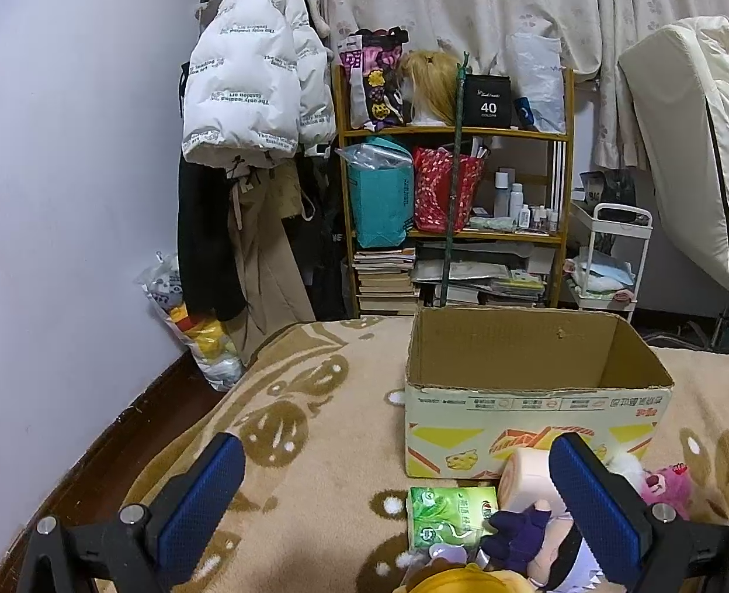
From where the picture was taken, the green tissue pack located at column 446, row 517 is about 0.231 metres away.
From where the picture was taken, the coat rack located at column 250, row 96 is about 0.684 metres away.
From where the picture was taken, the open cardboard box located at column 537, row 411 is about 0.245 metres away.
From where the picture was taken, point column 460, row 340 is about 0.388 metres away.
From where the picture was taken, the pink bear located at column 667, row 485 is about 0.198 metres away.
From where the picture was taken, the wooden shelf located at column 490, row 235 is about 1.035 metres away.
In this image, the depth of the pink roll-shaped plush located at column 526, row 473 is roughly 0.219 metres.
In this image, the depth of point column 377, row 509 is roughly 0.277 metres.
